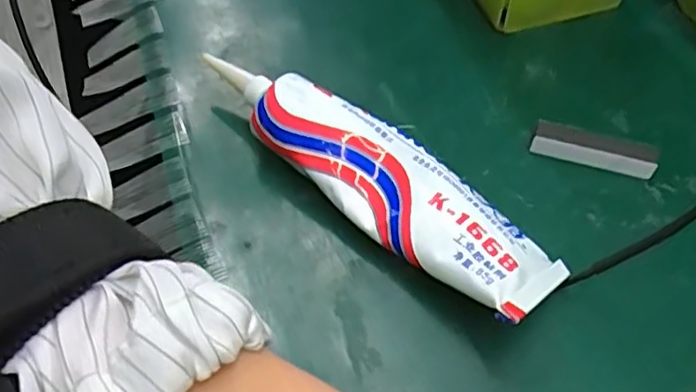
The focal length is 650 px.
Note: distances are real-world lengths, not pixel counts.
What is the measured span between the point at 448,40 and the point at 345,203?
12.5cm

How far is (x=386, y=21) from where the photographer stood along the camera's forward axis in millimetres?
331

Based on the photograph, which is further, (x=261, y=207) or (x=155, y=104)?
(x=155, y=104)

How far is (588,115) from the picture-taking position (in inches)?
11.81

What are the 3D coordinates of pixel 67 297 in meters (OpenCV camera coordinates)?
(-0.056, 0.020, 0.131)

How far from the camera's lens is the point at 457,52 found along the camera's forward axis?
32.5 centimetres

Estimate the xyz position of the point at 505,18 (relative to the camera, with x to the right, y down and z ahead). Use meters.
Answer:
(0.079, -0.089, 0.326)

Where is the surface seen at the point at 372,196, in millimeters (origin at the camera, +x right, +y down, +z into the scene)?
(9, 0, 251)

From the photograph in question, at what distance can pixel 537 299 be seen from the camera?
0.226 meters

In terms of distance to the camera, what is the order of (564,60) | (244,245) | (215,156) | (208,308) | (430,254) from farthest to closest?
1. (564,60)
2. (215,156)
3. (244,245)
4. (430,254)
5. (208,308)

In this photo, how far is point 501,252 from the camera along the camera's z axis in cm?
23.1

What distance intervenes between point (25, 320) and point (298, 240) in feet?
0.472

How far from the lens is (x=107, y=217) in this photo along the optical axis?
0.515 ft

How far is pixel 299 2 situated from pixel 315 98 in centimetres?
9.6

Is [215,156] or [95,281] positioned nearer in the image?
[95,281]

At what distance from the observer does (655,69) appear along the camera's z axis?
0.317 m

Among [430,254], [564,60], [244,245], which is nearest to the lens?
[430,254]

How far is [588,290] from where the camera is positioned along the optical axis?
246 mm

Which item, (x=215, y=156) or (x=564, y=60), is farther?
(x=564, y=60)

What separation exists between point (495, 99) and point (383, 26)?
0.228ft

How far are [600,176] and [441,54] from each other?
0.099 meters

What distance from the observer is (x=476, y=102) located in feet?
1.008

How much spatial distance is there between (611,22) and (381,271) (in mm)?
191
